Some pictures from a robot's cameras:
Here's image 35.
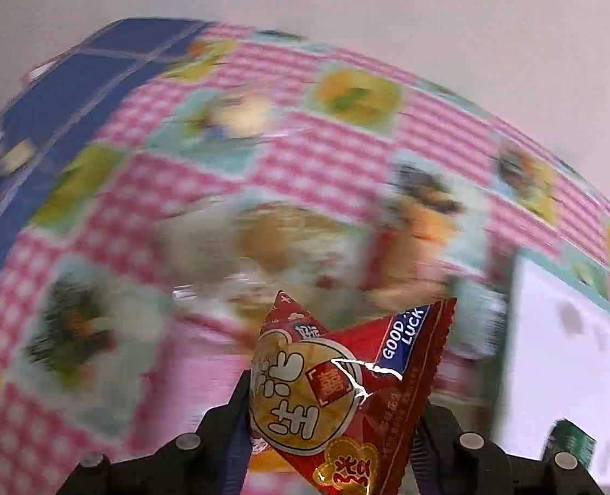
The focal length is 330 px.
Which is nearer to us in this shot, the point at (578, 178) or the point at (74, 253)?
Should be the point at (74, 253).

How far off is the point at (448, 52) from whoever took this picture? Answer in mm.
I'd say 378 millimetres.

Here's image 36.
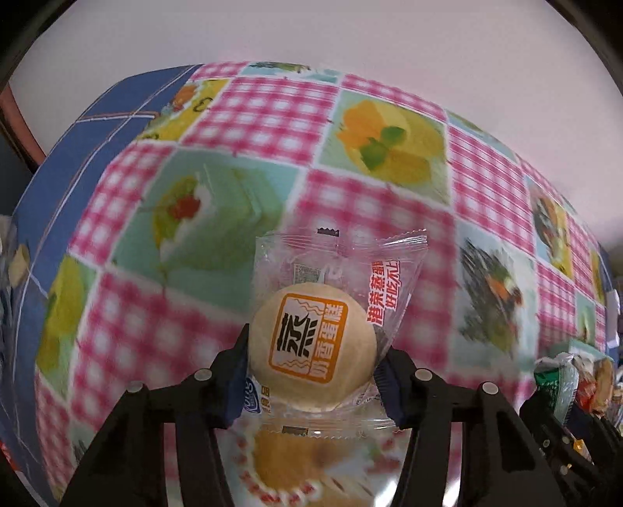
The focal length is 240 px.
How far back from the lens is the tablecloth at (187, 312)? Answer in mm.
126 millimetres, roughly.

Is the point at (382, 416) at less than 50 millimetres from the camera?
No

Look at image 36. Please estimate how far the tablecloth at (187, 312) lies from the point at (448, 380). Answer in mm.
Best guess: 168 millimetres.

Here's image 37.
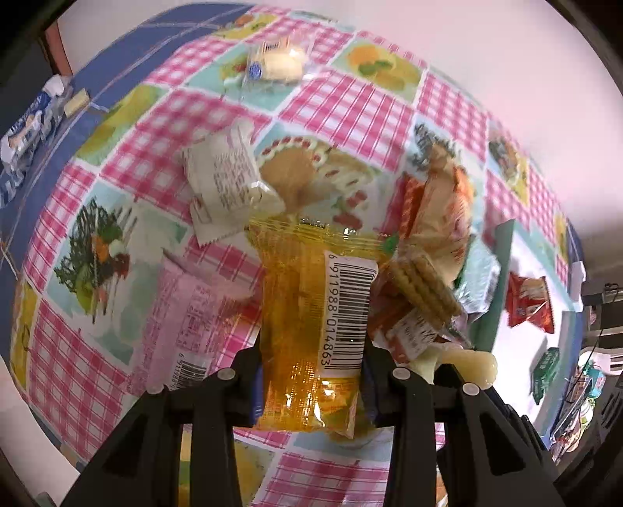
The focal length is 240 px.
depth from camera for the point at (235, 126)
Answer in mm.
It's about 153 millimetres away.

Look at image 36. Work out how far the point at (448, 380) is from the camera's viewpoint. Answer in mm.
I'd estimate 124 millimetres.

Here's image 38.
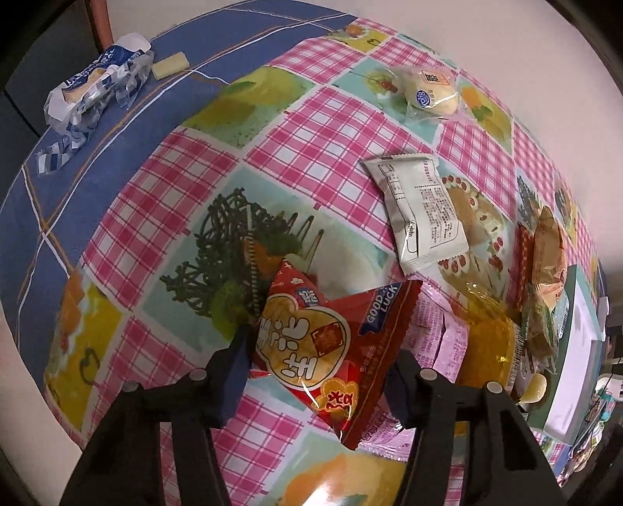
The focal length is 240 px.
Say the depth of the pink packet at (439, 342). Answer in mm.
Depth: 108 millimetres.

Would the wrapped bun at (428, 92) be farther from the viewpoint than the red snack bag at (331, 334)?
Yes

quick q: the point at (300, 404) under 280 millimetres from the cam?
Yes

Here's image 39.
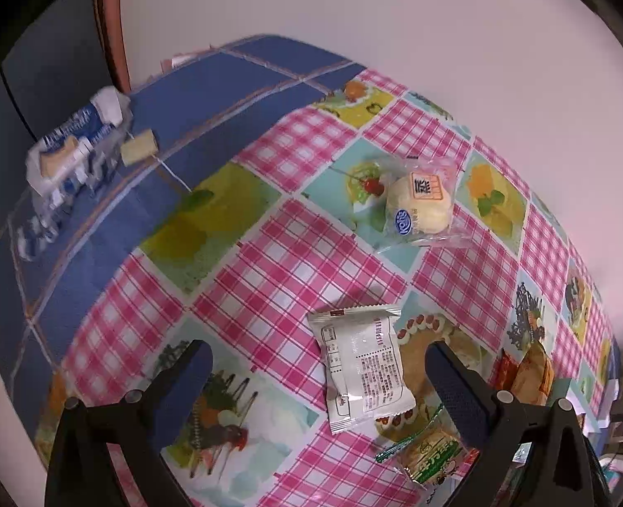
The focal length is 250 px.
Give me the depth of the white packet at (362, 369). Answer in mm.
Around 148 millimetres.

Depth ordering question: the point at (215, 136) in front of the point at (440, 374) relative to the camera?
No

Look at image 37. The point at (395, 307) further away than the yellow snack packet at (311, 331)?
Yes

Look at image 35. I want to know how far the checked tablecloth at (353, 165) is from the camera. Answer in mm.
It's about 328 millimetres away.

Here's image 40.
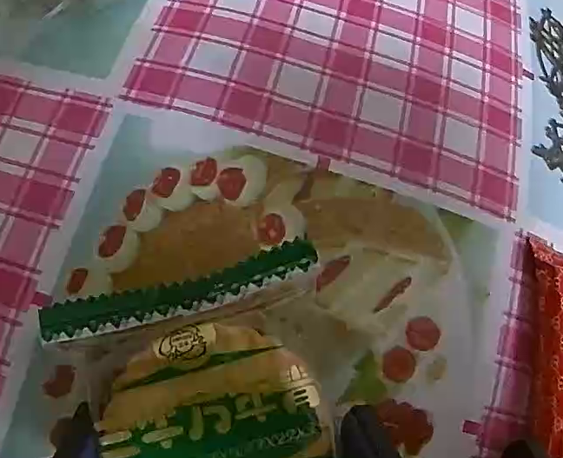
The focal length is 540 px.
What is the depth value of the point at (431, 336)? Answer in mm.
The depth is 135 millimetres.

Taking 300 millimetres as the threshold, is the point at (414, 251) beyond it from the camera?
No

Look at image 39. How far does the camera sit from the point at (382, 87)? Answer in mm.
Approximately 308 millimetres.

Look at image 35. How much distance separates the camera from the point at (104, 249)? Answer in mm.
248 millimetres from the camera.

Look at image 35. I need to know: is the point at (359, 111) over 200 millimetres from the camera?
Yes

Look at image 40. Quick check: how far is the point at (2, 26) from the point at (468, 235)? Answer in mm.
Around 158 millimetres, point to point.

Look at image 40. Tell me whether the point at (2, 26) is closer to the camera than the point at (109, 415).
No

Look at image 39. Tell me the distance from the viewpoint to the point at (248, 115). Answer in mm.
Somewhere near 247 millimetres.

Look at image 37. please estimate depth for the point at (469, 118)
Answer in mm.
About 244 millimetres.

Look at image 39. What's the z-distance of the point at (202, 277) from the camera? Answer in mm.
Roughly 171 millimetres from the viewpoint.

